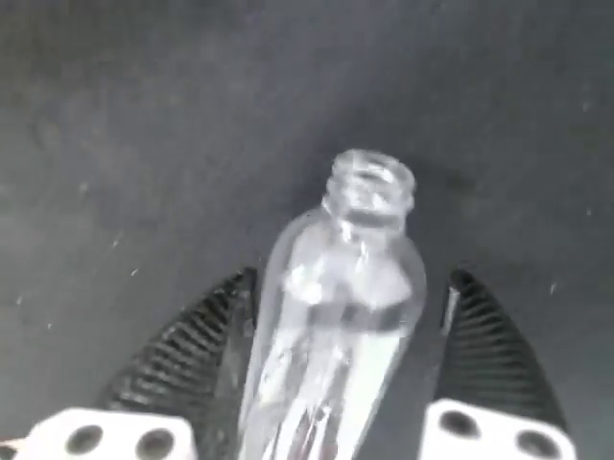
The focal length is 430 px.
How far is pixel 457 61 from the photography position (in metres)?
0.10

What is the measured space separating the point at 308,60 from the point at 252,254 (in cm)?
6.1

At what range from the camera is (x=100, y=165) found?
127mm

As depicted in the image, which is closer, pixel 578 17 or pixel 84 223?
pixel 578 17

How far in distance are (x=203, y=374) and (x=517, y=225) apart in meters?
0.09

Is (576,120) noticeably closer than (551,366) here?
Yes

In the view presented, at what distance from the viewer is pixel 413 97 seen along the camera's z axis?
108 millimetres

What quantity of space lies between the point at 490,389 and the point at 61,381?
17.0 cm

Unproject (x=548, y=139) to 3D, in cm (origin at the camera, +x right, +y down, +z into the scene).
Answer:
(6.2, -2.1, 11.0)

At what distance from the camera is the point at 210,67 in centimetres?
10.9

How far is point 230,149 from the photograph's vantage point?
120mm

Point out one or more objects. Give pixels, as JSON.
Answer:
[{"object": "clear bottle", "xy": [331, 327]}]

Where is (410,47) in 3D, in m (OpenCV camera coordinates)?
(0.025, -0.041, 0.102)

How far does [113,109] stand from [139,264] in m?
0.05

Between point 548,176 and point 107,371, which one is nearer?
point 548,176

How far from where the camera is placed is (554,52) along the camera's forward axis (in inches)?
3.93

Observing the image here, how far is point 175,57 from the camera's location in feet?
0.36

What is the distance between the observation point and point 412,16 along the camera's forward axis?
3.89 inches
